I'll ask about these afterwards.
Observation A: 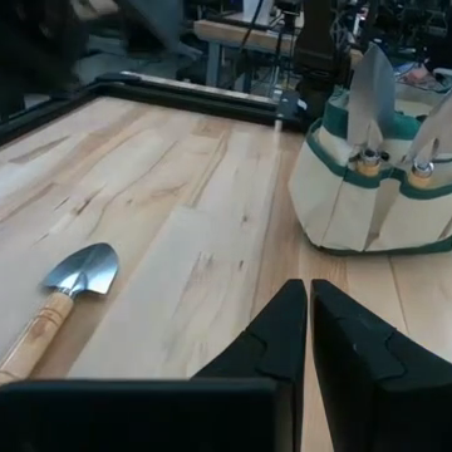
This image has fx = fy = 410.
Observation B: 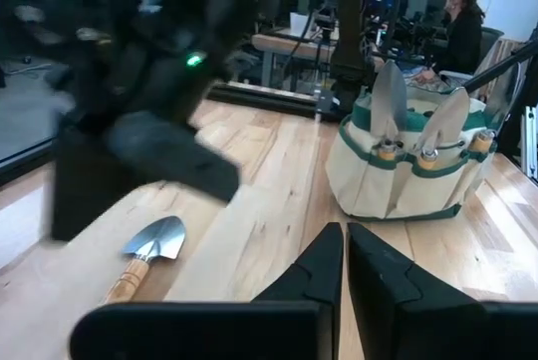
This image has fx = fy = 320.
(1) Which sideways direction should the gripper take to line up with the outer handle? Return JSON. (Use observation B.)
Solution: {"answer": "left"}
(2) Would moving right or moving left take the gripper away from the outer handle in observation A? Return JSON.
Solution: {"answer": "right"}
